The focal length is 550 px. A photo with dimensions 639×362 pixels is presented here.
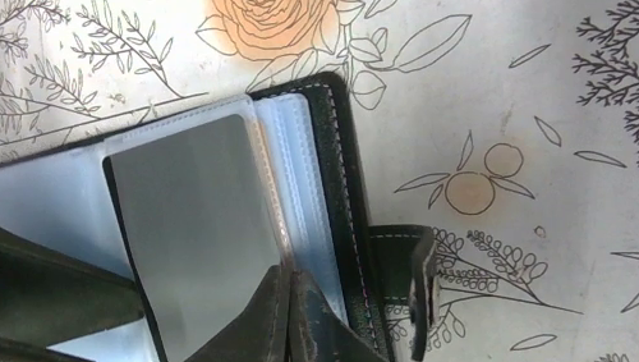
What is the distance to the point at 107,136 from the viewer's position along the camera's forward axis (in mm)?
188

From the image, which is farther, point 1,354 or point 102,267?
point 102,267

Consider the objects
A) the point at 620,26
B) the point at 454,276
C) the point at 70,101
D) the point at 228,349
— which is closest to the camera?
the point at 228,349

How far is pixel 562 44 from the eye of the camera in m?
0.121

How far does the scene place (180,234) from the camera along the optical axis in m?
0.164

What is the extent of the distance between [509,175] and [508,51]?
2.8 centimetres

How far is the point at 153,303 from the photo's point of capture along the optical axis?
0.173 m

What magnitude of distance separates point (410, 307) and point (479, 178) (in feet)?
0.125

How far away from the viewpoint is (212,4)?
16.1 cm

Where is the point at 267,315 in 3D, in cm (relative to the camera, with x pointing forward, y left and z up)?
(10.4, 1.0, -2.6)

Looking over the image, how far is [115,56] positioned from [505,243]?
0.134 m

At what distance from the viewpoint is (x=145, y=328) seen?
0.177 m

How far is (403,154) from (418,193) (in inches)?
0.42

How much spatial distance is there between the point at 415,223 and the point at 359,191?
17 mm

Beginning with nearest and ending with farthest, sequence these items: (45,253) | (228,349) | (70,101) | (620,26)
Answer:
(228,349)
(620,26)
(45,253)
(70,101)

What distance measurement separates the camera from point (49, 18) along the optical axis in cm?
19.4

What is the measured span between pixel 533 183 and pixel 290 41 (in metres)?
0.072

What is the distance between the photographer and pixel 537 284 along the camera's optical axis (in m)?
0.130

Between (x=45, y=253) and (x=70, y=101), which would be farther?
(x=70, y=101)

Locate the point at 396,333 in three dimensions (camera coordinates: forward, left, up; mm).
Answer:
(147, -21, -41)

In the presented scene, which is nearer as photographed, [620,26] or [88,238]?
[620,26]

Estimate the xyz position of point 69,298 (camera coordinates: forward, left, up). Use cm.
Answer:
(17.0, 8.0, -3.7)

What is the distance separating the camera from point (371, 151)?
0.144m
